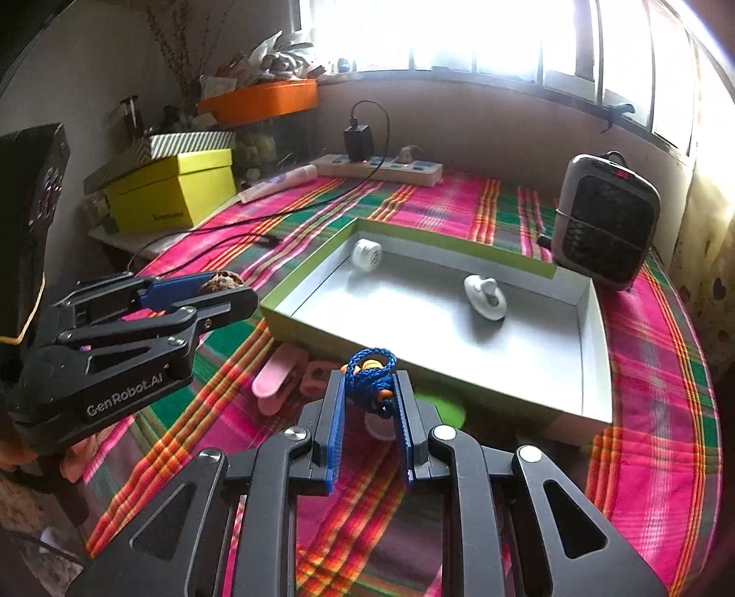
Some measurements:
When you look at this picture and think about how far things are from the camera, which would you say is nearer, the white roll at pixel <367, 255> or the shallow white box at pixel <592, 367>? shallow white box
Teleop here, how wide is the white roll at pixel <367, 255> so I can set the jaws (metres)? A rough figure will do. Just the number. 0.03
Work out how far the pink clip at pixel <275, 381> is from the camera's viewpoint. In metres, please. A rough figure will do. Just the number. 0.16
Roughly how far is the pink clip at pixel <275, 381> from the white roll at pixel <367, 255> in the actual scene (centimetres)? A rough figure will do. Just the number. 14
